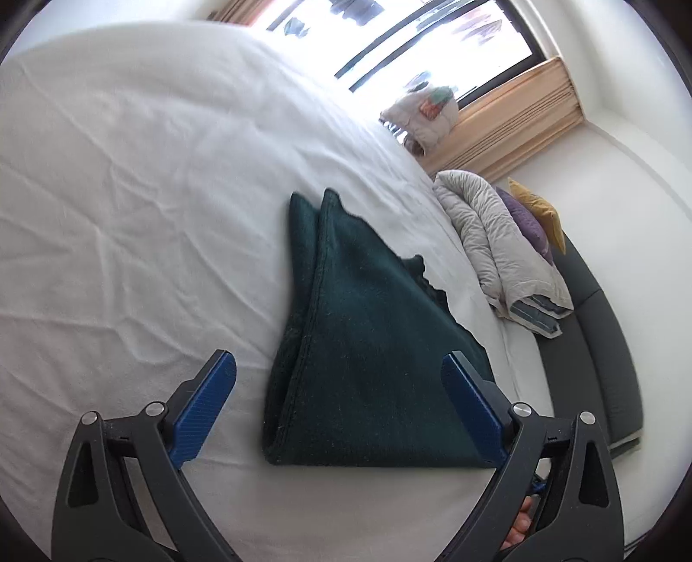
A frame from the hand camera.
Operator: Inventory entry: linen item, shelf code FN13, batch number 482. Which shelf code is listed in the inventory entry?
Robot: FN13
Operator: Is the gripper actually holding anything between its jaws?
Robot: No, it doesn't appear to be
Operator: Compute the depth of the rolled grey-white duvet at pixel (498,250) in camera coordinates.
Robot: 4.9 feet.
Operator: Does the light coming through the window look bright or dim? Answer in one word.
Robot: Bright
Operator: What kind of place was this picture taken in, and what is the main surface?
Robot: It looks like a bedroom, with a bed covered in a wrinkled white sheet.
